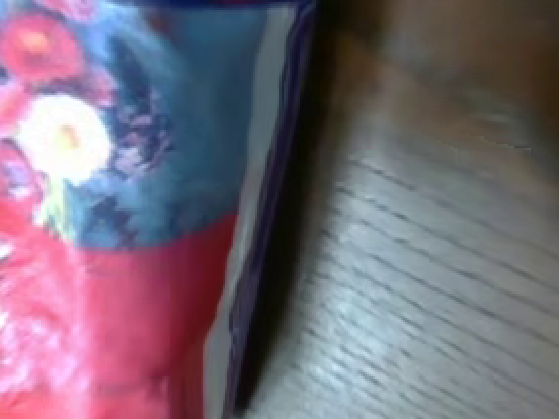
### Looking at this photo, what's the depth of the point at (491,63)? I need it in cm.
Close to 12.2 cm.

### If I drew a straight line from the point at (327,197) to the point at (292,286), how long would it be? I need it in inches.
Just about 0.9 in.

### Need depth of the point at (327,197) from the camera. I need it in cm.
Depth: 14.2 cm.

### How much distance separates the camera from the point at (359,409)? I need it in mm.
Looks like 157 mm.

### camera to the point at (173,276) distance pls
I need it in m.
About 0.107 m from the camera.

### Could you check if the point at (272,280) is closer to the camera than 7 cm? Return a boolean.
False

